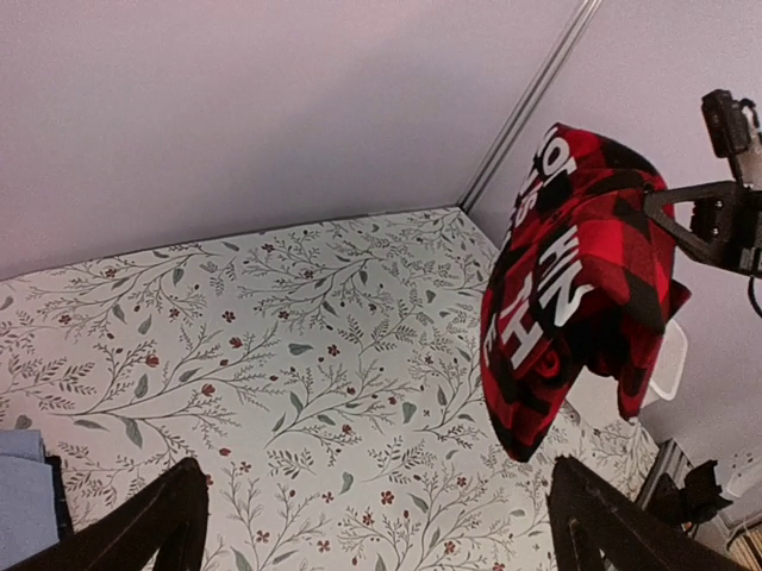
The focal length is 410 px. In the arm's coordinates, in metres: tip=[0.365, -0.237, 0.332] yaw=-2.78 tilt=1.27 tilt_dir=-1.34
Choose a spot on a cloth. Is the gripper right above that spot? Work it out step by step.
Cloth: pixel (584, 292)
Spot straight below the gripper: (244, 564)
Gap right in the image ≈ 0.125 m
Gap up in the image ≈ 0.113 m
Image right, in the arm's axes = (cos(yaw), sin(yaw)) = (cos(-2.78), sin(-2.78)) = (-0.935, -0.354)
Image up, in the arm's axes = (-sin(yaw), cos(yaw)) = (0.354, -0.935)
Move = gap right × image right + gap up × image up = 0.125 × (-0.935, -0.354) + 0.113 × (0.354, -0.935) = (-0.077, -0.150) m
Target = tip + move = (0.365, -0.237) + (-0.077, -0.150) = (0.288, -0.387) m
Distance to move = √((-0.077)² + (-0.150)²) = 0.169 m
Lined up (within 0.02 m)? 0.169 ≥ 0.02, so no
